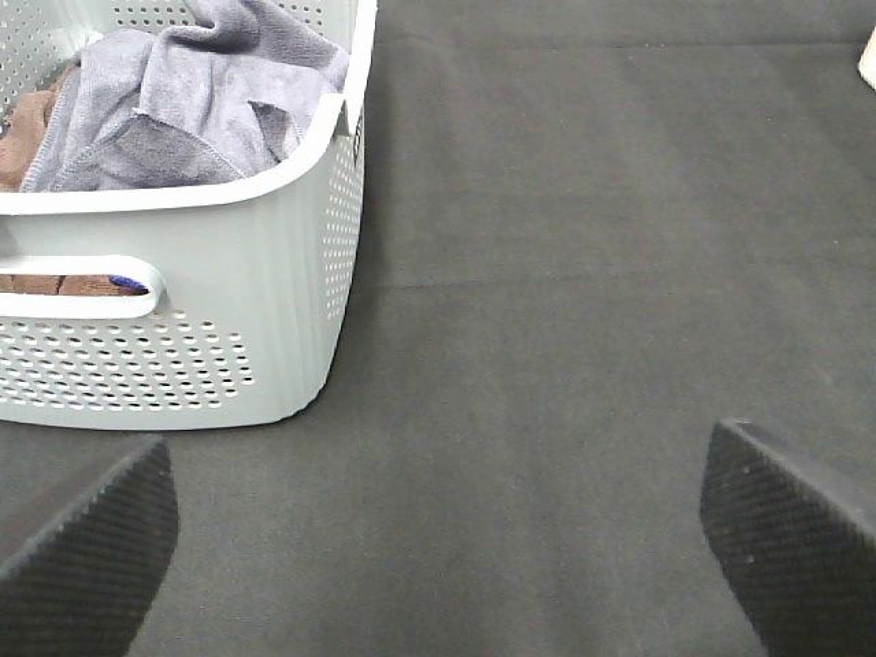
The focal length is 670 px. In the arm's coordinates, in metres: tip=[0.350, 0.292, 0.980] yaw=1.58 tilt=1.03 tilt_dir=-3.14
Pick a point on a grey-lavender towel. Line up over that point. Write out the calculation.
Grey-lavender towel: pixel (207, 96)
Spot straight below the gripper: below the picture
Gap right in the picture ≈ -0.157 m
Gap up in the picture ≈ 0.368 m
Picture right, in the arm's axes = (cos(yaw), sin(yaw)) = (cos(1.58), sin(1.58)) = (-0.009, 1.000)
Picture up, in the arm's axes = (-sin(yaw), cos(yaw)) = (-1.000, -0.009)
Move = gap right × picture right + gap up × picture up = -0.157 × (-0.009, 1.000) + 0.368 × (-1.000, -0.009) = (-0.367, -0.160) m
Target = tip + move = (0.350, 0.292) + (-0.367, -0.160) = (-0.017, 0.132) m
Length of the move = √((-0.367)² + (-0.160)²) = 0.400 m
Lined up before moving (within 0.02 m)? 0.400 ≥ 0.02, so no
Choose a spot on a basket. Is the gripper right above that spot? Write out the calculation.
Basket: pixel (248, 274)
Spot straight below the gripper: below the picture
Gap right in the picture ≈ -0.075 m
Gap up in the picture ≈ 0.136 m
Picture right, in the arm's axes = (cos(yaw), sin(yaw)) = (cos(1.58), sin(1.58)) = (-0.009, 1.000)
Picture up, in the arm's axes = (-sin(yaw), cos(yaw)) = (-1.000, -0.009)
Move = gap right × picture right + gap up × picture up = -0.075 × (-0.009, 1.000) + 0.136 × (-1.000, -0.009) = (-0.135, -0.076) m
Target = tip + move = (0.350, 0.292) + (-0.135, -0.076) = (0.215, 0.216) m
Length of the move = √((-0.135)² + (-0.076)²) = 0.155 m
Lined up (within 0.02 m)? 0.155 ≥ 0.02, so no
